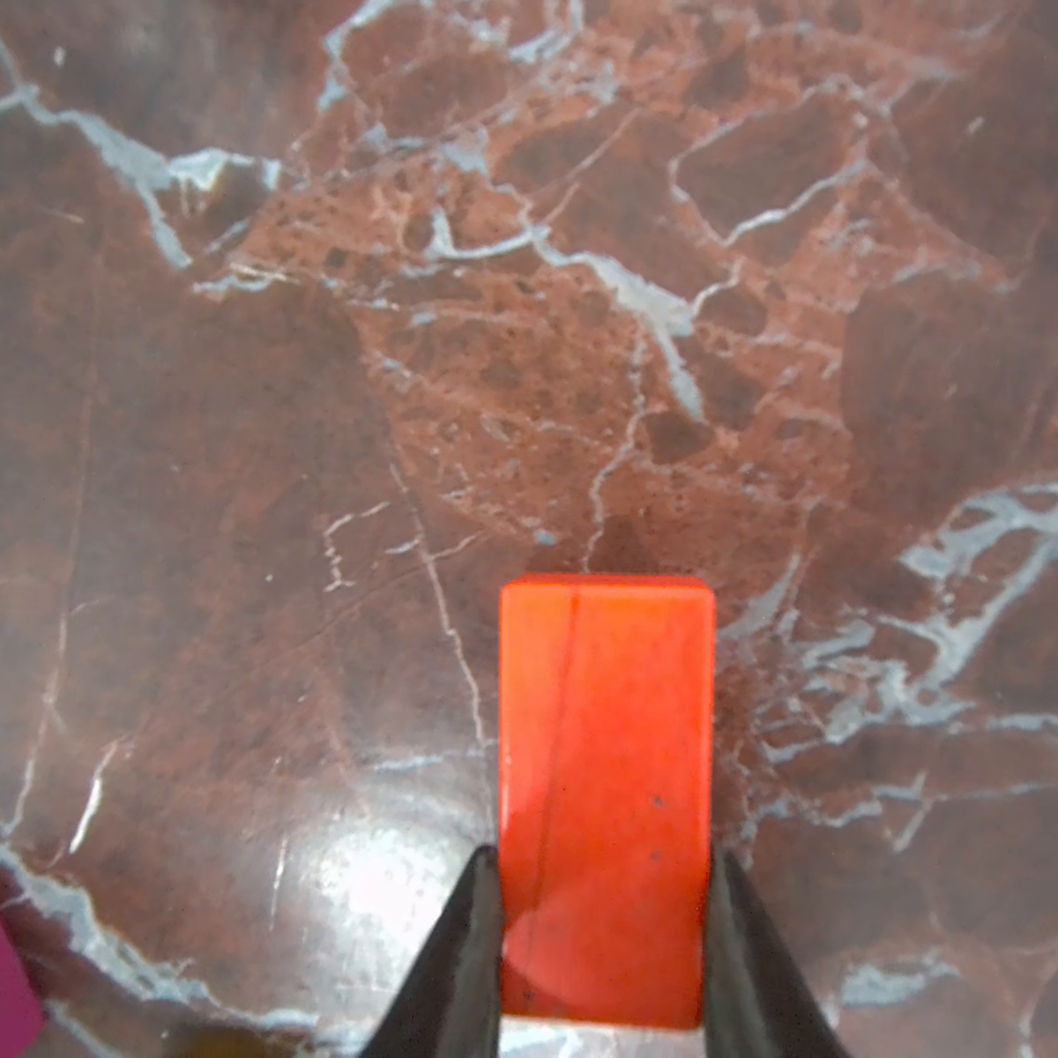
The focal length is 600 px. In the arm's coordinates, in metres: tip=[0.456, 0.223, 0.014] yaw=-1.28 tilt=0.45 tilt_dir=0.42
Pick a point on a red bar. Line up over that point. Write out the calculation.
Red bar: at (606, 733)
Spot straight below the gripper: (600, 871)
Offset right in the picture ≈ 0.001 m
Offset up in the picture ≈ 0.025 m
Picture right, in the arm's axes = (cos(yaw), sin(yaw)) = (cos(-1.28), sin(-1.28)) = (0.287, -0.958)
Picture up, in the arm's axes = (-sin(yaw), cos(yaw)) = (0.958, 0.287)
Move = offset right × picture right + offset up × picture up = 0.001 × (0.287, -0.958) + 0.025 × (0.958, 0.287) = (0.024, 0.006) m
New position = tip + move = (0.456, 0.223) + (0.024, 0.006) = (0.480, 0.229) m
Length of the move = √(0.024² + 0.006²) = 0.025 m
Lined up before the move (within 0.02 m)? 0.025 ≥ 0.02, so no
